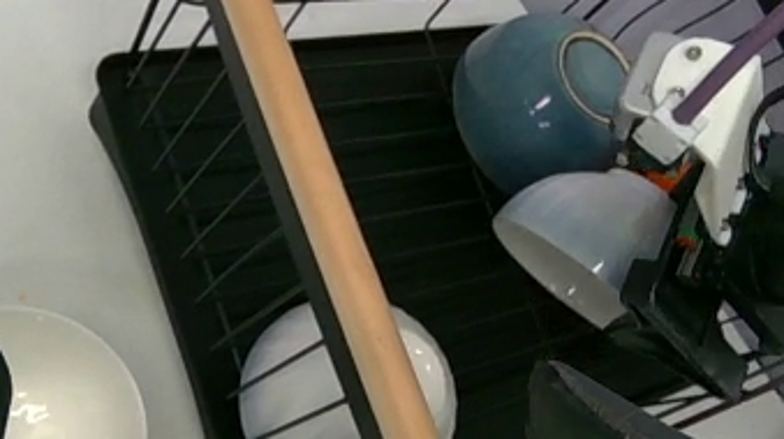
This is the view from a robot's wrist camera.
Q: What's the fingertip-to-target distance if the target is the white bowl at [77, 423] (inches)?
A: The distance separating the white bowl at [77, 423] from the fingertips is 12.2 inches.
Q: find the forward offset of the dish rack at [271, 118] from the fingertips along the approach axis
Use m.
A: In the pointing direction, the distance still to close between the jaws and the dish rack at [271, 118] is 0.176 meters.
